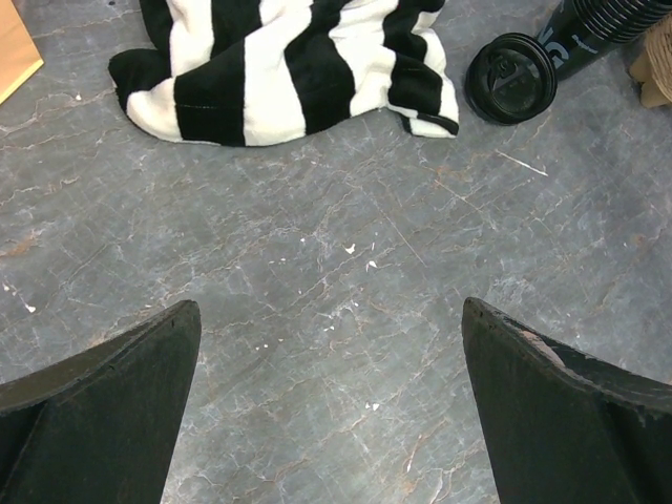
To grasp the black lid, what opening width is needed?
That'd be about 4.1in.
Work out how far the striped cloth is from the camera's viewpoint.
I'd estimate 14.9in.
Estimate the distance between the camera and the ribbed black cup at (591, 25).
About 18.0in.
